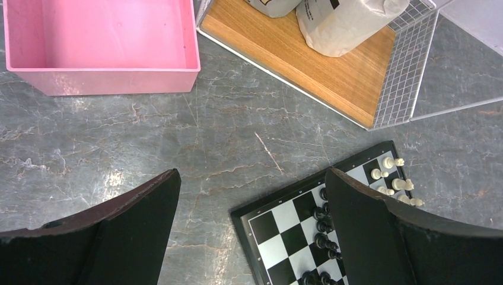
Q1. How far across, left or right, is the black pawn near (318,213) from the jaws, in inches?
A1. 3.4 inches right

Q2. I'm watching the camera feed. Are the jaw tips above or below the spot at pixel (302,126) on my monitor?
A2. Below

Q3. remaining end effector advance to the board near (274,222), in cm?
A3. Around 4.6 centimeters

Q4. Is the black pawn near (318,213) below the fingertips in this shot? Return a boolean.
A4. True

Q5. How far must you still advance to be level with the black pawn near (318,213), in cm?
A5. Around 6.3 centimeters

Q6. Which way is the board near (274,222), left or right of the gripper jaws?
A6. Right

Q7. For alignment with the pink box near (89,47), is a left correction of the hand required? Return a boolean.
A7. True

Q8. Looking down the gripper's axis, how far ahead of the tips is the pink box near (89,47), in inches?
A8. Around 7.1 inches

